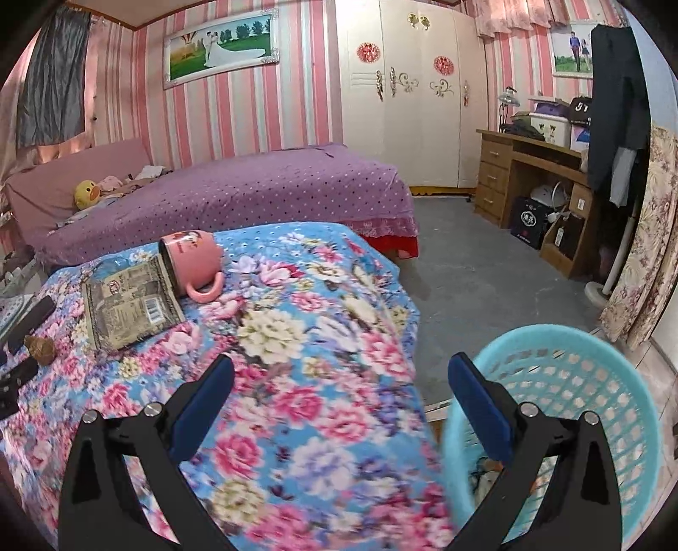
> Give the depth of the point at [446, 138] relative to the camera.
The point at [446, 138] sits about 2.16 metres away.
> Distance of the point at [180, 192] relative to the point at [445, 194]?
Just about 2.39 metres.
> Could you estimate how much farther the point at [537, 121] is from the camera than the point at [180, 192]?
By about 0.34 metres.
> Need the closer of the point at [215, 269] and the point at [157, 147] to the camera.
Looks like the point at [215, 269].
